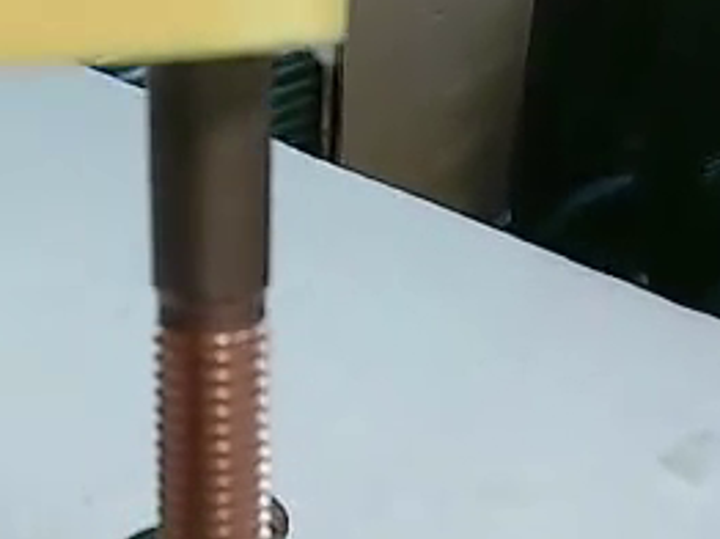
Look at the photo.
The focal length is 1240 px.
Question: Report the depth value at point (603, 380).
(A) 188 mm
(B) 883 mm
(C) 408 mm
Answer: (C) 408 mm

Question: What's the range from the camera to point (12, 383)?
(A) 360 mm
(B) 99 mm
(C) 189 mm
Answer: (A) 360 mm

Question: Who is nearer to the camera, point (144, 213) or point (86, 397)?
(A) point (86, 397)
(B) point (144, 213)
Answer: (A) point (86, 397)

Question: If you stretched a string from point (507, 512) straight to point (699, 394), how long would it be?
(A) 193 mm
(B) 50 mm
(C) 25 mm
(D) 98 mm
Answer: (D) 98 mm

